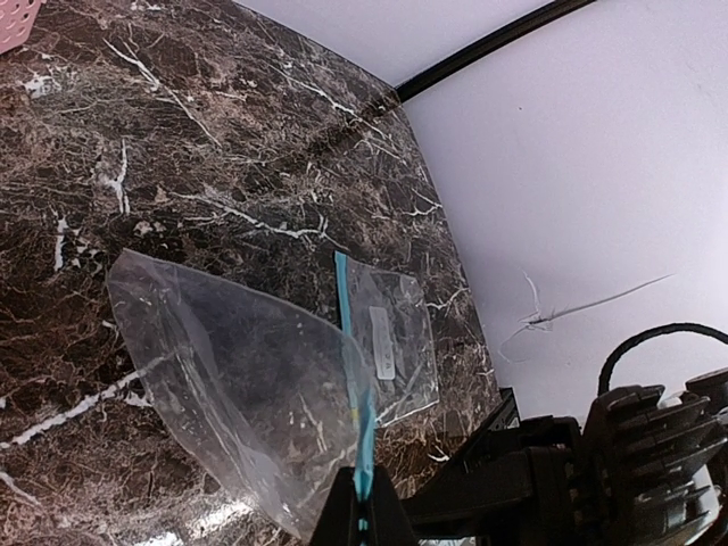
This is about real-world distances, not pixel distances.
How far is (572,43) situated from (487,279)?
55.7 cm

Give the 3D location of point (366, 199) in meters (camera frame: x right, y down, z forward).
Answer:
(0.018, -0.106, 0.547)

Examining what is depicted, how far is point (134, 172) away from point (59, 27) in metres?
0.18

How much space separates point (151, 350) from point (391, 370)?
0.28 m

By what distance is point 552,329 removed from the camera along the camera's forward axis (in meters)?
0.71

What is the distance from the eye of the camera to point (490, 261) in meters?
0.79

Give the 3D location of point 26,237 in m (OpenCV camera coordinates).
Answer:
(-0.219, -0.025, 0.196)

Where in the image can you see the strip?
(362, 438)

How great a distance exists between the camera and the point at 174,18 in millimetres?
357

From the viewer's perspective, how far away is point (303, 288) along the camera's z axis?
15.47 inches

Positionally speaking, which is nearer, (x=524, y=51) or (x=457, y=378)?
(x=457, y=378)

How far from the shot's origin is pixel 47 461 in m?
0.17

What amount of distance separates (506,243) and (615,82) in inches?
16.65

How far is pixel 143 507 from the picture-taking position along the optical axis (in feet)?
0.66

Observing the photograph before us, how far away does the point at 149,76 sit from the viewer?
12.30 inches

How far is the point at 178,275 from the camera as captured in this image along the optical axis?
0.29 m

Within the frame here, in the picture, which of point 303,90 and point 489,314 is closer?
point 303,90

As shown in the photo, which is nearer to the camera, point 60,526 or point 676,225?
point 60,526
